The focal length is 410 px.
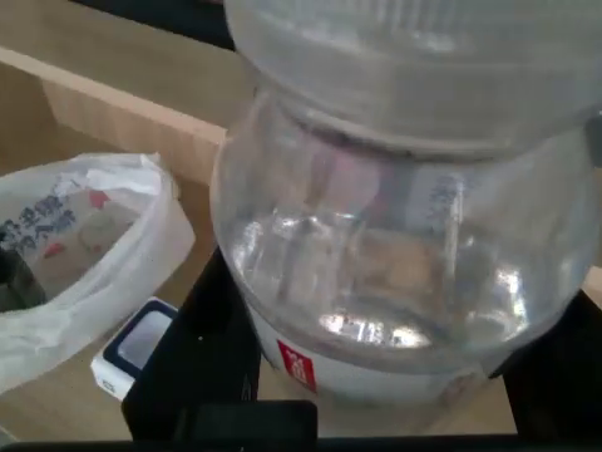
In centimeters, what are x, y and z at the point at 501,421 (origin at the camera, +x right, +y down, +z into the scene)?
(26.0, 25.4, 50.9)

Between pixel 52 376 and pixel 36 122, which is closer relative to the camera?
pixel 52 376

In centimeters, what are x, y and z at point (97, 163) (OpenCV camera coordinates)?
(-29.5, -9.1, 61.7)

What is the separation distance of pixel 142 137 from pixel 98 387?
1.483 ft

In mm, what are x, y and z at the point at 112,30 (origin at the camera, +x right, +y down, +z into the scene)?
(-331, -345, 742)

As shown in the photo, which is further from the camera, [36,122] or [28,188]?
[36,122]

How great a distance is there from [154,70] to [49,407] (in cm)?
48.5

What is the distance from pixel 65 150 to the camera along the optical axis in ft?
2.85

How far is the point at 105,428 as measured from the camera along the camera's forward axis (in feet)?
1.70

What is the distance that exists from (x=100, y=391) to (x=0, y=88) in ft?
2.12

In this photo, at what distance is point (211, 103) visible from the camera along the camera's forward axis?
0.58 metres

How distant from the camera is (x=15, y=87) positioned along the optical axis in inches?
33.61

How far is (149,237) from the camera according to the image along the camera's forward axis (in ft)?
1.79

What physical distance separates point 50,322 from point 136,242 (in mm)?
127

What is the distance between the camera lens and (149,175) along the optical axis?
581 mm

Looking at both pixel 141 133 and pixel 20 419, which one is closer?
pixel 20 419

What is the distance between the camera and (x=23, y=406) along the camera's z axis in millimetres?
532

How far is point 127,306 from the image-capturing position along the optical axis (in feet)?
1.85

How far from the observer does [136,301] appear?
0.57m

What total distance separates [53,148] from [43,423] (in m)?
0.56

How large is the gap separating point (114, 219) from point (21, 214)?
0.12 metres
